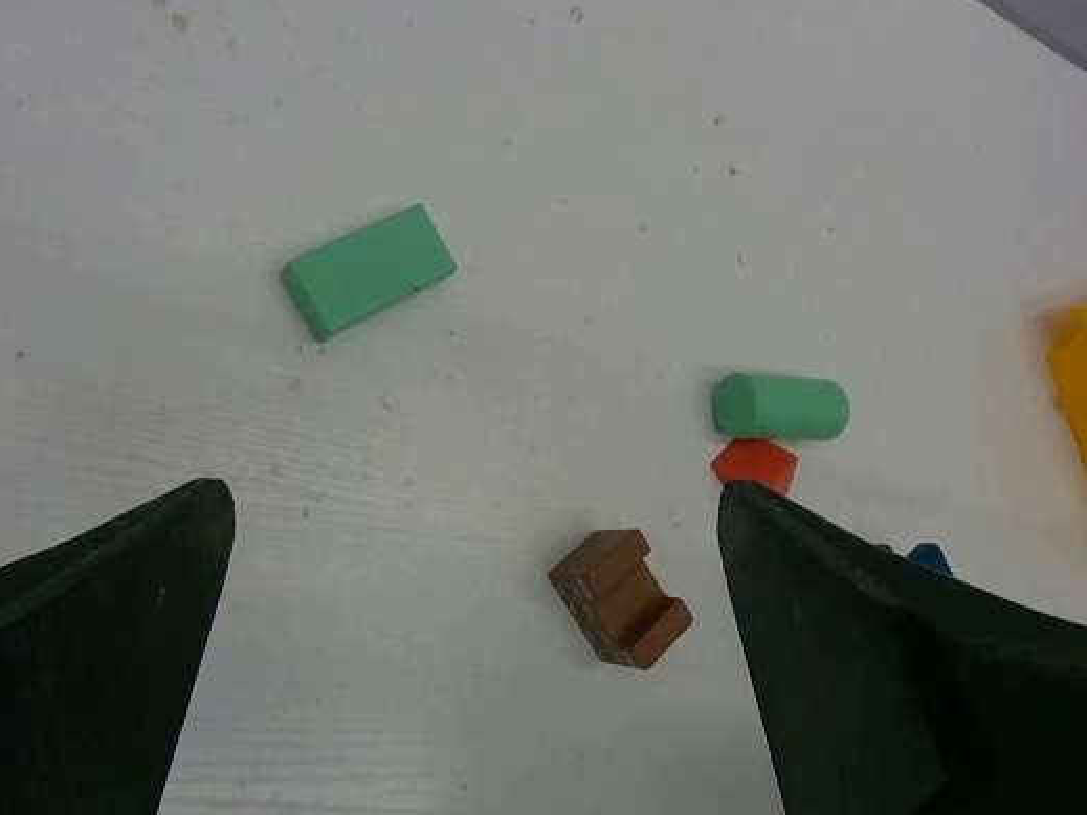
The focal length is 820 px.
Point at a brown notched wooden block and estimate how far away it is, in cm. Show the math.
Pixel: (606, 583)
Edges: (584, 539), (659, 657)
Apparent size = √((659 - 584)² + (657 - 539)²) = 140 px
Actual size ≈ 5.3 cm
Depth = focal length × actual size / apparent size = 820 × 5.3 / 140 = 31.0 cm
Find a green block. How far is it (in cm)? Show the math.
Pixel: (363, 271)
Edges: (296, 305), (437, 234)
Apparent size = √((437 - 296)² + (305 - 234)²) = 158 px
Actual size ≈ 6.0 cm
Depth = focal length × actual size / apparent size = 820 × 6.0 / 158 = 31.1 cm
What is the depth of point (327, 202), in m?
0.309
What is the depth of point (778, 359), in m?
0.409
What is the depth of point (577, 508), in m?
0.338
